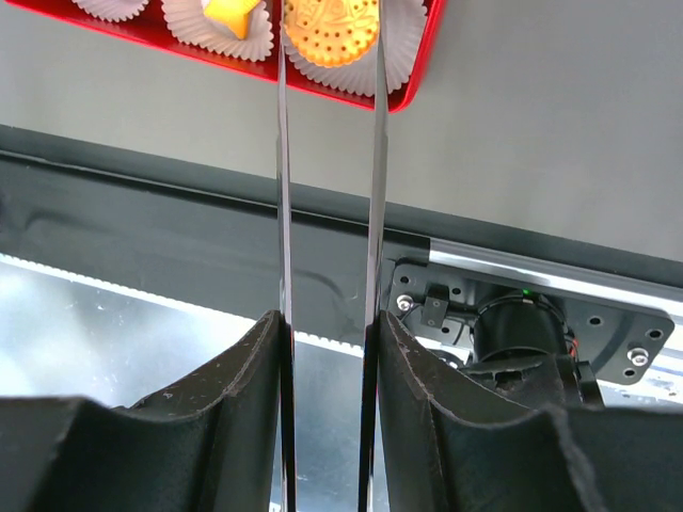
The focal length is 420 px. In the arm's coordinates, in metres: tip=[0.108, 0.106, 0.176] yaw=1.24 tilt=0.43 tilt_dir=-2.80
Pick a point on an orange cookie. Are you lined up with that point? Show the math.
Orange cookie: at (331, 27)
Spot straight below the gripper: (401, 166)
Error right in the picture: about -0.028 m
Error up in the picture: about 0.088 m
Picture right, in the arm's axes = (cos(yaw), sin(yaw)) = (cos(1.24), sin(1.24)) = (0.325, 0.946)
Picture up, in the arm's axes = (-sin(yaw), cos(yaw)) = (-0.946, 0.325)
Move = error right * picture right + error up * picture up = -0.028 * (0.325, 0.946) + 0.088 * (-0.946, 0.325) = (-0.092, 0.002) m
New position = tip + move = (0.108, 0.106) + (-0.092, 0.002) = (0.016, 0.108) m
Distance to move = sqrt((-0.092)^2 + 0.002^2) = 0.092 m
Lined up (within 0.02 m)? 0.092 >= 0.02, so no
